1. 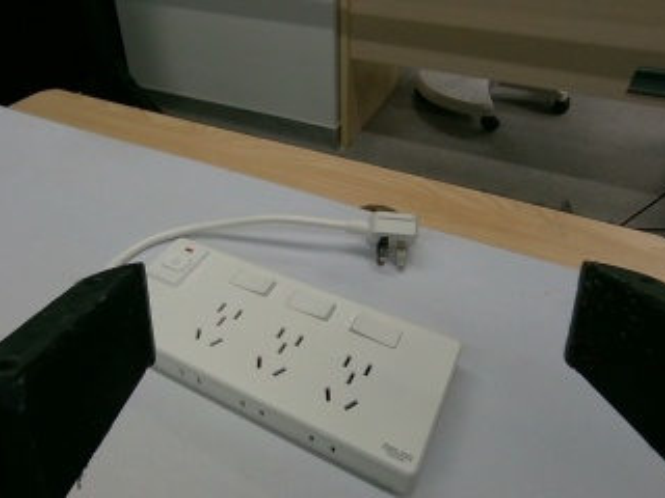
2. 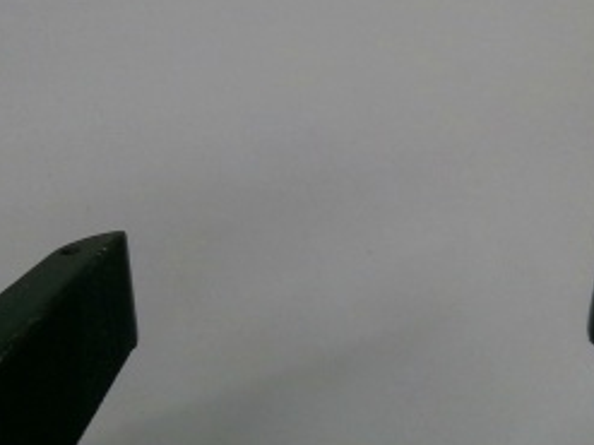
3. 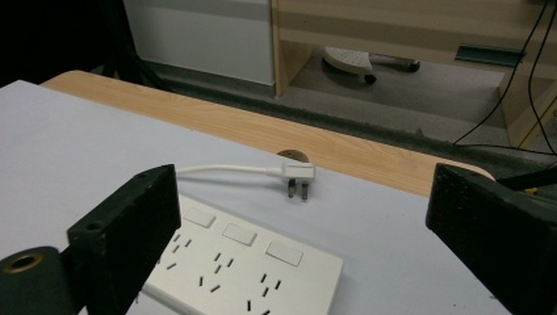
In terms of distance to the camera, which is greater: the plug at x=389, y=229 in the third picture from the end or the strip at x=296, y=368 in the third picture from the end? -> That's the plug.
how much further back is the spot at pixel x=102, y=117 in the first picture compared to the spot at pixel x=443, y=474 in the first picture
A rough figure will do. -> Approximately 342 mm.
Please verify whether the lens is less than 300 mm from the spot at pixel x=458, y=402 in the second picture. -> Yes.
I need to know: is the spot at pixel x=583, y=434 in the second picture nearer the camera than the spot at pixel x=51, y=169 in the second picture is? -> Yes.
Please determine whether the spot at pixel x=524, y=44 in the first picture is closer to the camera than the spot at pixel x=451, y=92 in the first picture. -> Yes.
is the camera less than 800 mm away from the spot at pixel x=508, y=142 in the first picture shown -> No.
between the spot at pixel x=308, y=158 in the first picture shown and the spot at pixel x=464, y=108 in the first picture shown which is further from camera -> That's the spot at pixel x=464, y=108 in the first picture shown.
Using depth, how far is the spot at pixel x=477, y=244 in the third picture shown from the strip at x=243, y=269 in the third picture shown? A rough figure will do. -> 191 mm
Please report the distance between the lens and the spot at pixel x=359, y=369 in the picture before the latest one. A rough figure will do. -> It's 146 mm away.
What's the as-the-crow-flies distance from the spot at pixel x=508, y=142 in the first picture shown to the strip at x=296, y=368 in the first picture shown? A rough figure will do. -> About 1690 mm.
